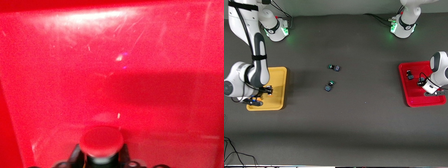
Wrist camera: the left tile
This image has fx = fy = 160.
depth reading for the red button at (101, 141): 0.13m
the red button at (101, 141) up/down from approach axis (gripper frame): Up: 0.03m
